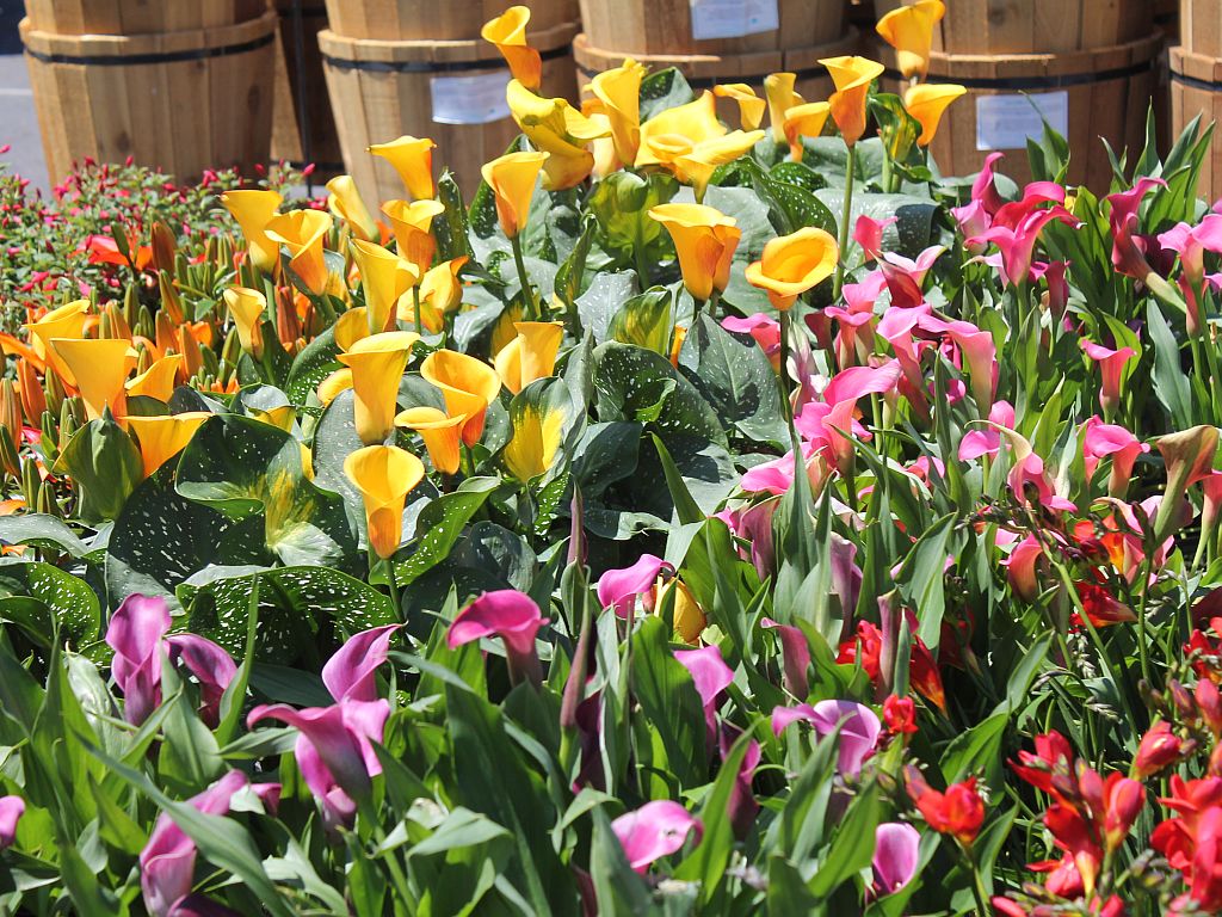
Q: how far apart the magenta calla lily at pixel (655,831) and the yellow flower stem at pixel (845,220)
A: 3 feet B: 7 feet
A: A
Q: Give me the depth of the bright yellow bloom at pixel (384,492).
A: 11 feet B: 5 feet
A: B
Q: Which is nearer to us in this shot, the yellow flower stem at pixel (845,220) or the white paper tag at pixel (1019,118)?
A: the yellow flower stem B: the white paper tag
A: A
